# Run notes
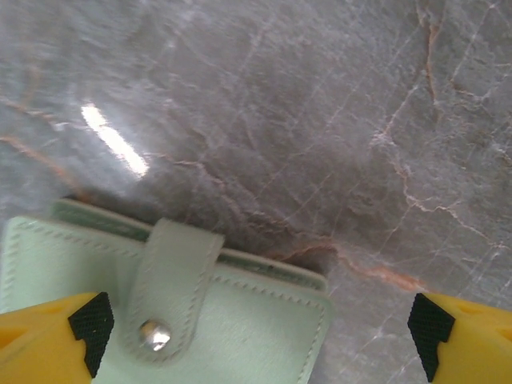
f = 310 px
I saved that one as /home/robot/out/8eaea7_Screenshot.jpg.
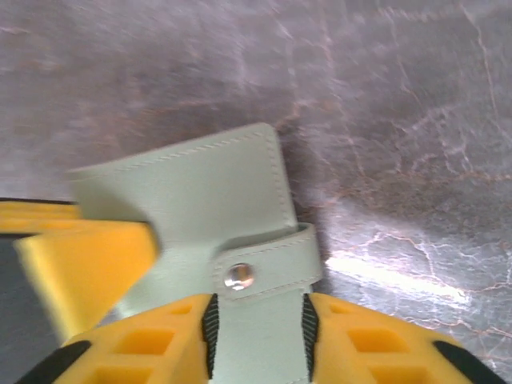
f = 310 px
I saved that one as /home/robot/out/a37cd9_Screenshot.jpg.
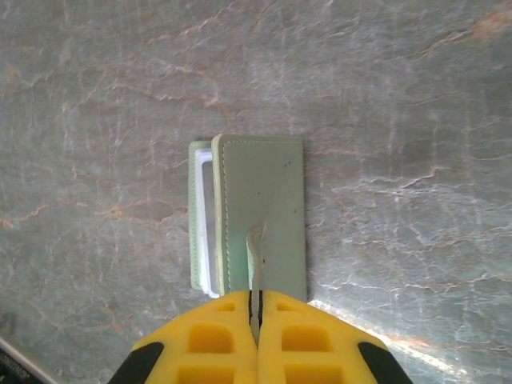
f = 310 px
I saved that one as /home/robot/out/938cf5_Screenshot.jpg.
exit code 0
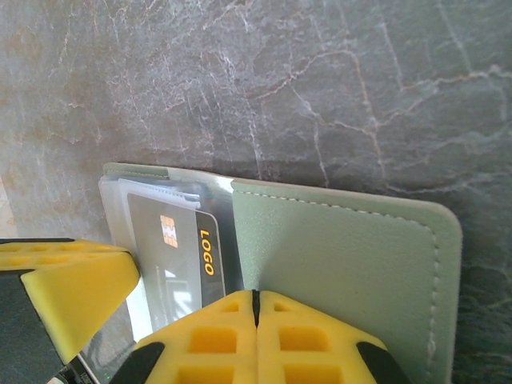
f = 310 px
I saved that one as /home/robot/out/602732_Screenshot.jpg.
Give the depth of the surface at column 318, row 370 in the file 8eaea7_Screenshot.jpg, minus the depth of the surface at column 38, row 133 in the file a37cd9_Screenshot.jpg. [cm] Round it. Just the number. -5
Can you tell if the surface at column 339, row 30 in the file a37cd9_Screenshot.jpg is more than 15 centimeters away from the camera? No
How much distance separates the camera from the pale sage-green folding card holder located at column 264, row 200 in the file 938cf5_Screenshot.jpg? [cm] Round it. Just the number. 15
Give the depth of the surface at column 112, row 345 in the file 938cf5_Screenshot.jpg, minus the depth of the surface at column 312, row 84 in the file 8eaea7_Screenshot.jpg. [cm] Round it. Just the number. 17
